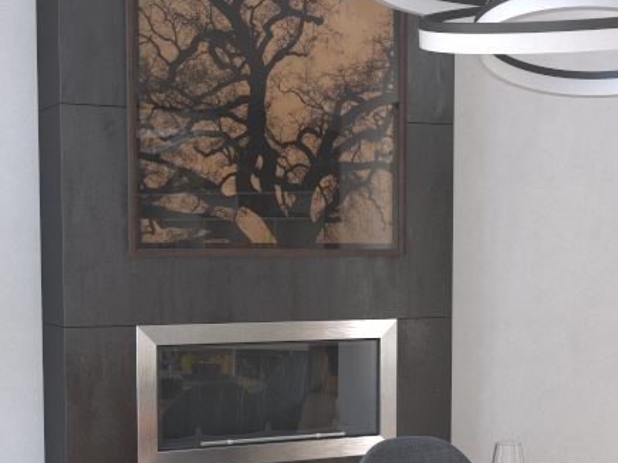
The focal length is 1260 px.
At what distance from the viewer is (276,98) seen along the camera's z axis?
4518mm

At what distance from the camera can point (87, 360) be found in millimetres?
4238

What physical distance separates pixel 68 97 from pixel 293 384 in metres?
1.27

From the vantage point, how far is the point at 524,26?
8.22ft

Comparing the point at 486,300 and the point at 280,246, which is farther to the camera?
the point at 486,300

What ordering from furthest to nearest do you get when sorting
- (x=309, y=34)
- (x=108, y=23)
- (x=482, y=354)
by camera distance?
(x=482, y=354) > (x=309, y=34) > (x=108, y=23)

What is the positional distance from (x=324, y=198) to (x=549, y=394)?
60.0 inches

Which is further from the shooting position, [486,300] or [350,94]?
[486,300]

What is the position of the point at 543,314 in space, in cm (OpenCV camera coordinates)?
(101, 36, 540)

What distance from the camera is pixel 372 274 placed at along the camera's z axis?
4.69 meters

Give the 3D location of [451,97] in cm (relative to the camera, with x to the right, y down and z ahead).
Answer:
(54, -51, 484)

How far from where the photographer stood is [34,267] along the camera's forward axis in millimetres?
4494

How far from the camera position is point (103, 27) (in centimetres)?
428

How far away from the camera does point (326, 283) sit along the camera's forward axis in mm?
4609

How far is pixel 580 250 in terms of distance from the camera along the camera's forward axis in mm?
5481

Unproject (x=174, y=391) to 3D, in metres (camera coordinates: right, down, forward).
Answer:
(-0.47, 0.56, 4.37)

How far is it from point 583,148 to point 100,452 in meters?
2.52

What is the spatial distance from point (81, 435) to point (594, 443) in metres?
2.42

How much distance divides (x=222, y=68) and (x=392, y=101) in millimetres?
672

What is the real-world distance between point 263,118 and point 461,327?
134 cm

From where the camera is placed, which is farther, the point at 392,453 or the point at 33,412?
the point at 33,412

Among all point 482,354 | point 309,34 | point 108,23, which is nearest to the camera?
point 108,23

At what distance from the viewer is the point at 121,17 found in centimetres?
431
